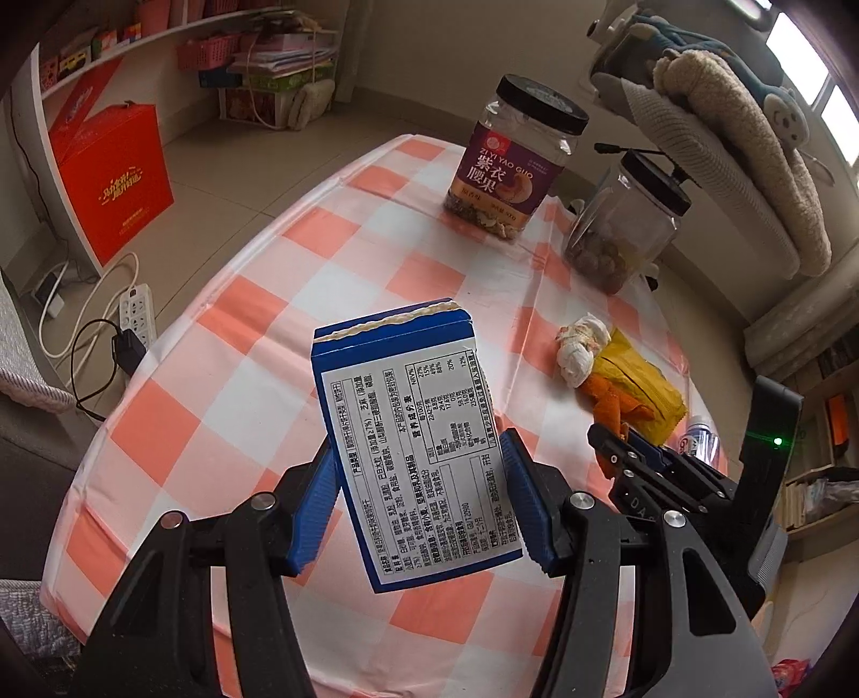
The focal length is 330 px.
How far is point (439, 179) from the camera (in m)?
0.37
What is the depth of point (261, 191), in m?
0.67
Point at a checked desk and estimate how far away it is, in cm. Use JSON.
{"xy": [258, 333], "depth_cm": 22.3}
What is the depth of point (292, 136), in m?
0.83
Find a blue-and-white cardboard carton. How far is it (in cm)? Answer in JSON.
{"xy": [416, 457], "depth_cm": 10.4}
